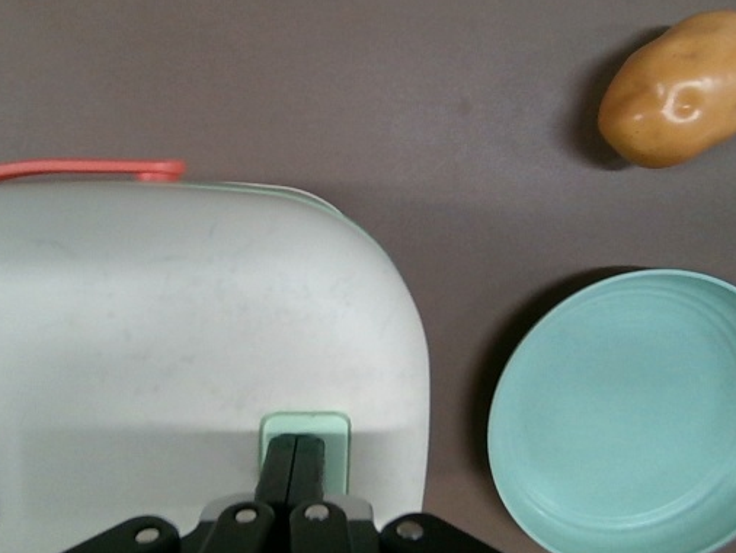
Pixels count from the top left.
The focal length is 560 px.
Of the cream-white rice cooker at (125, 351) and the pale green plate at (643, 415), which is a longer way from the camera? The pale green plate.
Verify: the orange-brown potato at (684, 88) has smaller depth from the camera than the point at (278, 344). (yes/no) No.
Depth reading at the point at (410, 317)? 17.2 cm.
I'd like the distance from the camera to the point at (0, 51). 30.1 cm.
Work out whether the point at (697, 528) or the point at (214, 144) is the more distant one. The point at (697, 528).
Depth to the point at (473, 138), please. 33.4 cm.
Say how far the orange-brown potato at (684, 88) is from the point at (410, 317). 21.4 cm.
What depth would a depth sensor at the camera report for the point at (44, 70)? 30.5 cm.
